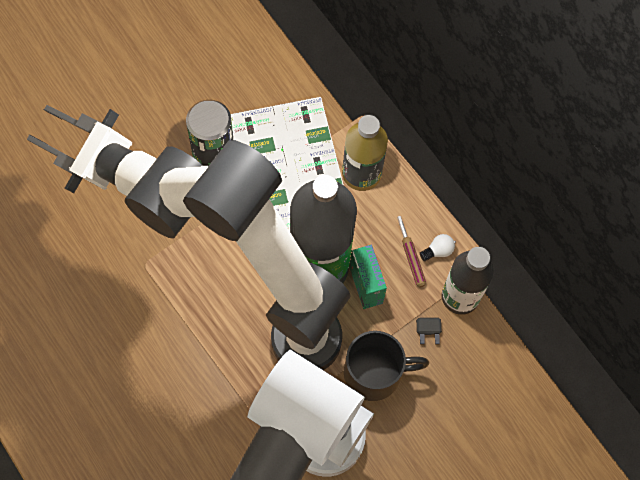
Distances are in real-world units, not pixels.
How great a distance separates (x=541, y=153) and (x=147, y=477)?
96.1 centimetres

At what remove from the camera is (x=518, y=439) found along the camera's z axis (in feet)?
5.355

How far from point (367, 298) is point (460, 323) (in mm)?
153

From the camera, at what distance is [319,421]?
1130 mm

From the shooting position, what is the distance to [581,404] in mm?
2397

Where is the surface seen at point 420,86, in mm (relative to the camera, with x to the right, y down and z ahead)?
(215, -328, 2434)

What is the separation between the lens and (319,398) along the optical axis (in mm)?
1136

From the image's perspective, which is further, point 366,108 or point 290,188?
point 366,108

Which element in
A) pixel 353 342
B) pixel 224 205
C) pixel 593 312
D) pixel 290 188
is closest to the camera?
pixel 224 205

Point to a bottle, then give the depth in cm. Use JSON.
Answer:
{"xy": [324, 224], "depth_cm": 146.0}

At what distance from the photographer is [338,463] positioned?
148.8cm

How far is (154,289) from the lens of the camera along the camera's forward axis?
169.6cm

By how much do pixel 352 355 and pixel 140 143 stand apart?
0.471m

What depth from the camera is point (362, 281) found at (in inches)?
64.01

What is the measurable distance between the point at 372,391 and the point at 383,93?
1191mm

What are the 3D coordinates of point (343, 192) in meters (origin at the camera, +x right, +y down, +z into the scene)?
(0.030, -0.061, 1.470)

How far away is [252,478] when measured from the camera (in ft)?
3.766

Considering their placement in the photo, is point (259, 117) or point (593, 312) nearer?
point (259, 117)
